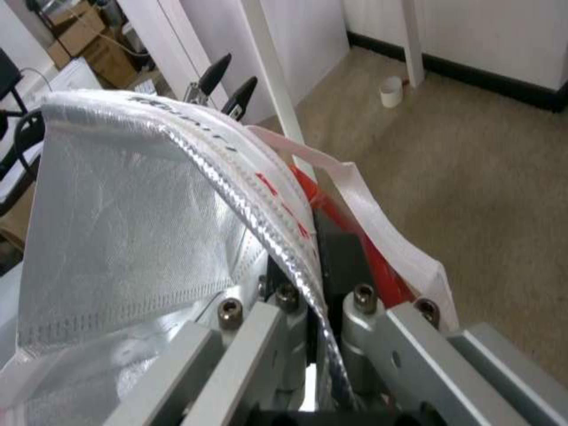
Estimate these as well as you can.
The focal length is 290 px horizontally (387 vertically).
Q1. Depth of the bag at (178, 195) from the viewer? Roughly is fine. Not visible? Then just say "not visible".
A1. About 0.19m.

